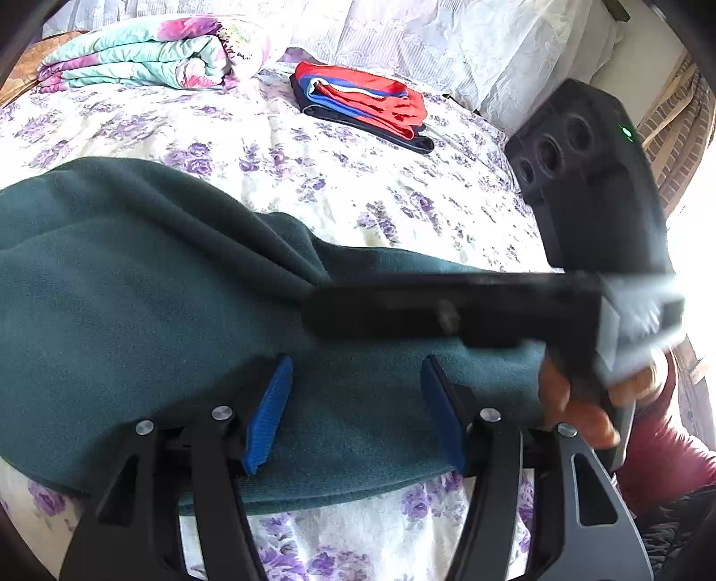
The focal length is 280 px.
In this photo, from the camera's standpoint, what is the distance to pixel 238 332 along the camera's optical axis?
10.6cm

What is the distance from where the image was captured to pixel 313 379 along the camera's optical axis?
0.110 meters

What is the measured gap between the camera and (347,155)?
285 millimetres

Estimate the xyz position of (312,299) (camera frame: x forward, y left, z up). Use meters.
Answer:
(0.073, 0.011, -0.002)

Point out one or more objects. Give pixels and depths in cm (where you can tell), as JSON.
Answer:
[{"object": "folded flowered quilt", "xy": [148, 53]}, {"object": "flowered bedspread", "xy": [339, 188], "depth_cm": 22.4}]

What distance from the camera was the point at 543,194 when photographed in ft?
0.367

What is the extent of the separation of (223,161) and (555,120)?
8.17 inches

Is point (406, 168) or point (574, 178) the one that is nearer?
point (574, 178)

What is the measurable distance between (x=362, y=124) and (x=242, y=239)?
37.1 centimetres

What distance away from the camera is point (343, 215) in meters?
0.202

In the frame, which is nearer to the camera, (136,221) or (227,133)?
(136,221)

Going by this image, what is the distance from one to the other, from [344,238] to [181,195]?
0.362ft

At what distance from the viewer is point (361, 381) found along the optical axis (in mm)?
116

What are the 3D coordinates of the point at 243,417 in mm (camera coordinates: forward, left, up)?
(72, 34, -37)

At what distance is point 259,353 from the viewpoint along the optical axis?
0.353ft

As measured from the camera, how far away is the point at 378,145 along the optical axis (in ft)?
1.174

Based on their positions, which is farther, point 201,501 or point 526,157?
point 526,157

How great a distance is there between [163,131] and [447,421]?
0.840 ft
